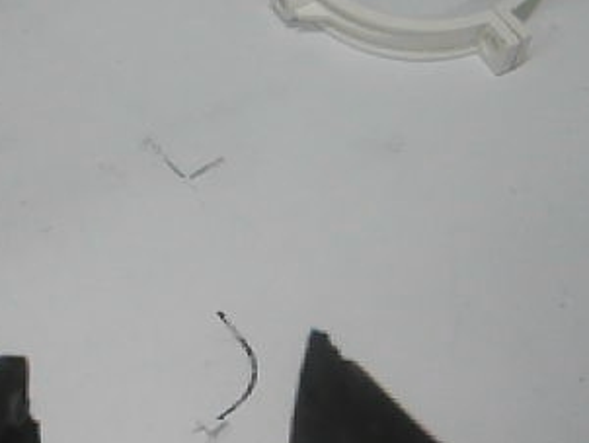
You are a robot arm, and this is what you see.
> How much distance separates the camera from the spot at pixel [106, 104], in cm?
40.9 cm.
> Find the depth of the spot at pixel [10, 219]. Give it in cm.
37.9 cm.
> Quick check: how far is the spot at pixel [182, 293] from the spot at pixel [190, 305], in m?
0.006 m.
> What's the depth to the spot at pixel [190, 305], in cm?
36.6 cm.
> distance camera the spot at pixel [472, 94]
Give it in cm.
42.4 cm.
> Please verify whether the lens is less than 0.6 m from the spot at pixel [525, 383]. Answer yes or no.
Yes.
